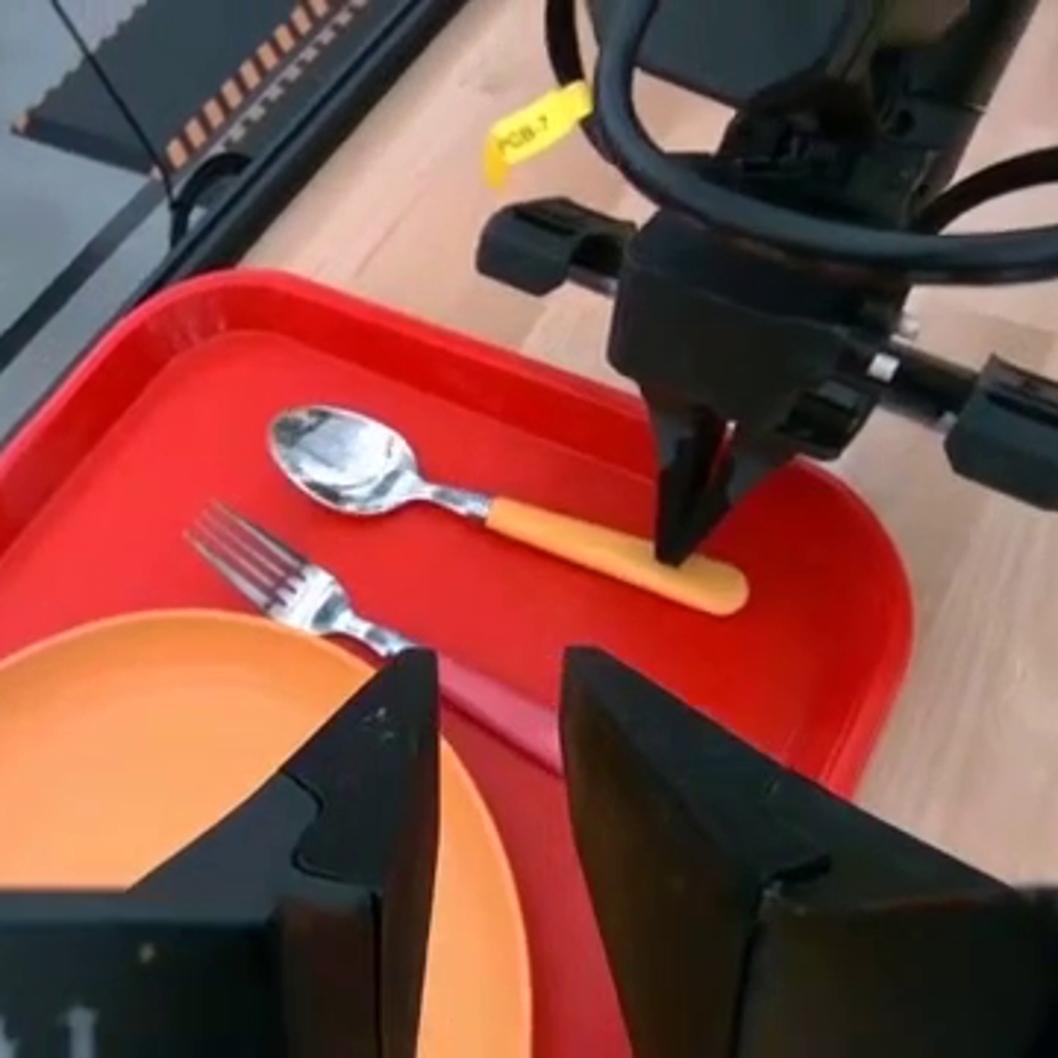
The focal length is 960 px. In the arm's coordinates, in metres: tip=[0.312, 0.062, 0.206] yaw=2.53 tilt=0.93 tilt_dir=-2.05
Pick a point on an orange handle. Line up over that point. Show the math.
Orange handle: at (703, 586)
Where the gripper would land: (572, 984)
Offset right in the image ≈ 0.058 m
Offset up in the image ≈ 0.128 m
Image right, in the arm's axes = (cos(yaw), sin(yaw)) = (cos(2.53), sin(2.53)) = (-0.819, 0.574)
Image up, in the arm's axes = (-sin(yaw), cos(yaw)) = (-0.574, -0.819)
Move = offset right × image right + offset up × image up = 0.058 × (-0.819, 0.574) + 0.128 × (-0.574, -0.819) = (-0.121, -0.072) m
Target = tip + move = (0.312, 0.062) + (-0.121, -0.072) = (0.191, -0.010) m
Distance to move = √((-0.121)² + (-0.072)²) = 0.141 m
Lined up to begin with (within 0.02 m)? 0.141 ≥ 0.02, so no
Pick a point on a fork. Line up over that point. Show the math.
Fork: at (298, 592)
Where the gripper would land: (572, 984)
Offset right in the image ≈ -0.094 m
Offset up in the image ≈ 0.141 m
Image right, in the arm's axes = (cos(yaw), sin(yaw)) = (cos(2.53), sin(2.53)) = (-0.819, 0.574)
Image up, in the arm's axes = (-sin(yaw), cos(yaw)) = (-0.574, -0.819)
Move = offset right × image right + offset up × image up = -0.094 × (-0.819, 0.574) + 0.141 × (-0.574, -0.819) = (-0.004, -0.169) m
Target = tip + move = (0.312, 0.062) + (-0.004, -0.169) = (0.308, -0.107) m
Distance to move = √((-0.004)² + (-0.169)²) = 0.169 m
Lined up to begin with (within 0.02 m)? 0.169 ≥ 0.02, so no
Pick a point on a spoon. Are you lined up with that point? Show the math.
Spoon: at (342, 454)
Where the gripper would land: (572, 984)
Offset right in the image ≈ -0.075 m
Offset up in the image ≈ 0.198 m
Image right, in the arm's axes = (cos(yaw), sin(yaw)) = (cos(2.53), sin(2.53)) = (-0.819, 0.574)
Image up, in the arm's axes = (-sin(yaw), cos(yaw)) = (-0.574, -0.819)
Move = offset right × image right + offset up × image up = -0.075 × (-0.819, 0.574) + 0.198 × (-0.574, -0.819) = (-0.052, -0.205) m
Target = tip + move = (0.312, 0.062) + (-0.052, -0.205) = (0.260, -0.143) m
Distance to move = √((-0.052)² + (-0.205)²) = 0.211 m
Lined up (within 0.02 m)? 0.211 ≥ 0.02, so no
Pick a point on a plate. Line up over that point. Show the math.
Plate: at (121, 733)
Where the gripper would land: (572, 984)
Offset right in the image ≈ -0.156 m
Offset up in the image ≈ 0.086 m
Image right, in the arm's axes = (cos(yaw), sin(yaw)) = (cos(2.53), sin(2.53)) = (-0.819, 0.574)
Image up, in the arm's axes = (-sin(yaw), cos(yaw)) = (-0.574, -0.819)
Move = offset right × image right + offset up × image up = -0.156 × (-0.819, 0.574) + 0.086 × (-0.574, -0.819) = (0.078, -0.160) m
Target = tip + move = (0.312, 0.062) + (0.078, -0.160) = (0.390, -0.098) m
Distance to move = √(0.078² + (-0.160)²) = 0.178 m
Lined up to begin with (within 0.02 m)? 0.178 ≥ 0.02, so no
